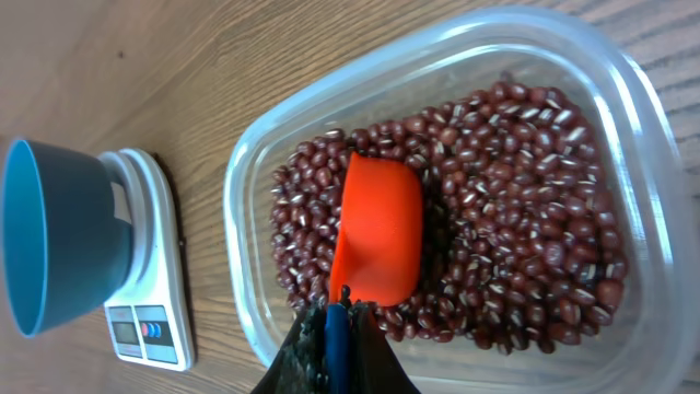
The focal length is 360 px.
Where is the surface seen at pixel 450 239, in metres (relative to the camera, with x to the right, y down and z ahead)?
(0.041, 0.017, 0.141)

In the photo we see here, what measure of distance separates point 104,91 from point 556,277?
0.538m

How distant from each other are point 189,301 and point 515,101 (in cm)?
32.0

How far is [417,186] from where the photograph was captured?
13.9cm

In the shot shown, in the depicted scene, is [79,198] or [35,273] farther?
[35,273]

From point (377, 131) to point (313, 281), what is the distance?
0.244 ft

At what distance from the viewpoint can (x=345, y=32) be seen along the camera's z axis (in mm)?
215

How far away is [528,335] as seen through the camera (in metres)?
0.118

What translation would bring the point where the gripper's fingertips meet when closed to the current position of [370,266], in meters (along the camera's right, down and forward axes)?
(0.008, -0.010, 0.031)

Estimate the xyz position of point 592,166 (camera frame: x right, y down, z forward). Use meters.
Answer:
(0.078, -0.009, 0.112)

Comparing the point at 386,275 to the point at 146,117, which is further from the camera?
the point at 146,117

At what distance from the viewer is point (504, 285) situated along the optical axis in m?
0.127

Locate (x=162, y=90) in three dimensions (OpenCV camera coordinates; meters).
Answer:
(-0.188, -0.107, 0.360)

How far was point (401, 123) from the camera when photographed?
14.8cm

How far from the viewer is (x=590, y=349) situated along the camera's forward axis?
141 millimetres

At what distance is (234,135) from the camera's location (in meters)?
0.284

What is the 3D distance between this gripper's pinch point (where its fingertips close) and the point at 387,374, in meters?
0.036

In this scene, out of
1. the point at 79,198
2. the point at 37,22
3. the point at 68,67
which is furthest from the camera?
the point at 37,22

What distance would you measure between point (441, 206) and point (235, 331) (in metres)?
0.220

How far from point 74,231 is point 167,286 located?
8.7cm

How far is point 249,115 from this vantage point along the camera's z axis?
272 millimetres

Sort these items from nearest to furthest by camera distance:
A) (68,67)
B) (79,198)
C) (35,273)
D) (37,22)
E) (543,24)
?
(543,24)
(79,198)
(35,273)
(68,67)
(37,22)

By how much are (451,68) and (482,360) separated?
13.4 centimetres

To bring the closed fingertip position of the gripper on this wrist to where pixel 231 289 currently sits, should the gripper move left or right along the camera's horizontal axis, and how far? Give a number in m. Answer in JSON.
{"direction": "left", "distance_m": 0.094}

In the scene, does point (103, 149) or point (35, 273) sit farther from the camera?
point (103, 149)

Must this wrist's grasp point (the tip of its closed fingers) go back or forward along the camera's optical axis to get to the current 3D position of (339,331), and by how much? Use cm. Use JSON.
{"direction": "back", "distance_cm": 1.9}

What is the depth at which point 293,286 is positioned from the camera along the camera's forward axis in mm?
170
